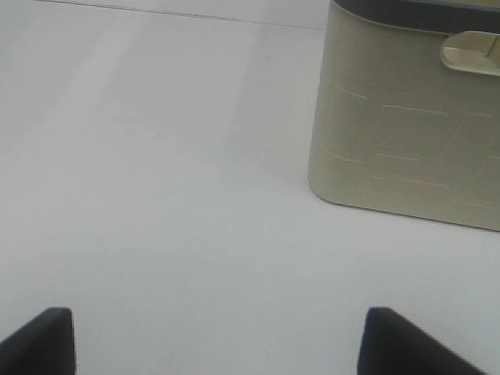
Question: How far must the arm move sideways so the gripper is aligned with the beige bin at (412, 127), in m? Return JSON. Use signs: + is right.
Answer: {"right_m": 0.153}

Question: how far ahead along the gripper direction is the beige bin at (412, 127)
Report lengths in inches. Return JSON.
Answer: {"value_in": 10.4}

